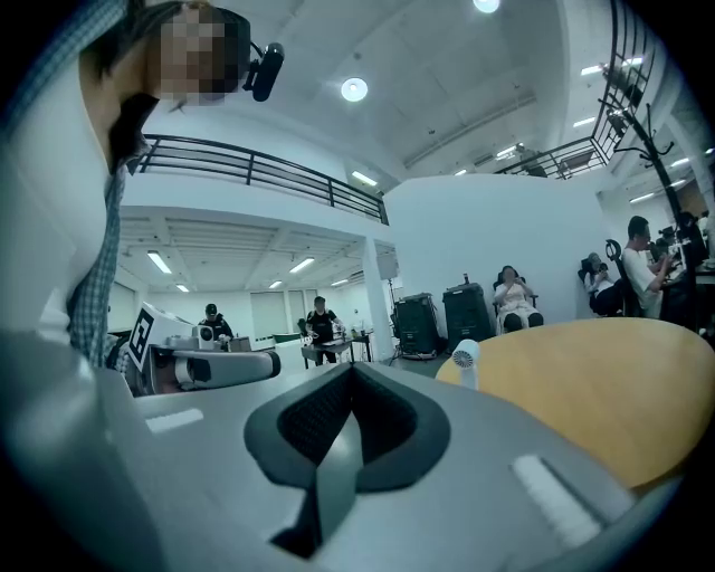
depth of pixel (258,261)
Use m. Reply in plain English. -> Its depth is about 3.66 metres.
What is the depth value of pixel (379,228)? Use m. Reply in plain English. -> I'd estimate 3.28 metres.
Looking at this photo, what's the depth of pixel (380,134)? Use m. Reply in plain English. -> It's 3.86 metres away.
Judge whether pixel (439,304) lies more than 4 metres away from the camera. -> no
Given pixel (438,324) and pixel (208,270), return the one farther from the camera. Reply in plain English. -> My answer is pixel (208,270).
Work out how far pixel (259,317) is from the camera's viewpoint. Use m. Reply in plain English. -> The depth is 5.98 metres.
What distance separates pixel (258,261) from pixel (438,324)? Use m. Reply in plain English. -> It comes to 3.99 metres.
